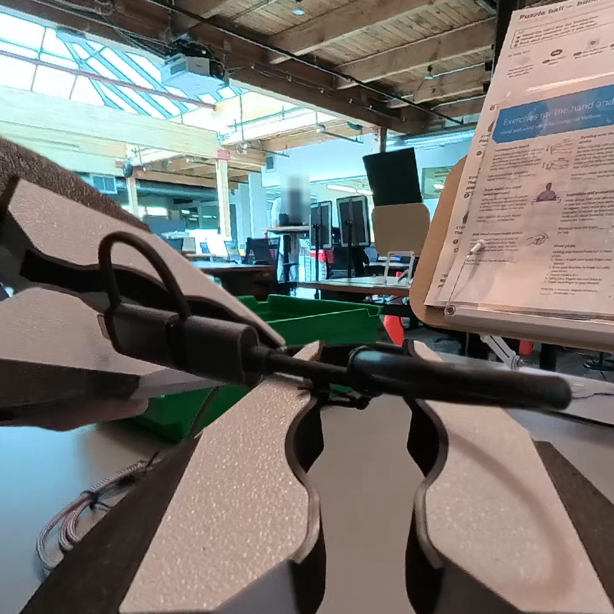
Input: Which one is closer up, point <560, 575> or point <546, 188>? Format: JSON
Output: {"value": "point <560, 575>"}
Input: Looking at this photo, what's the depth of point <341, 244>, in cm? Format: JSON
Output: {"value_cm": 337.3}
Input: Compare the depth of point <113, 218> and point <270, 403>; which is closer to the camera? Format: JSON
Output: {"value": "point <270, 403>"}
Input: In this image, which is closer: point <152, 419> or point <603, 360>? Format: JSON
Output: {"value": "point <152, 419>"}
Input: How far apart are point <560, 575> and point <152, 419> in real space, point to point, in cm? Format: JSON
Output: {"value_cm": 39.7}
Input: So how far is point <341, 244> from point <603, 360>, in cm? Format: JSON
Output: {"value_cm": 224.6}
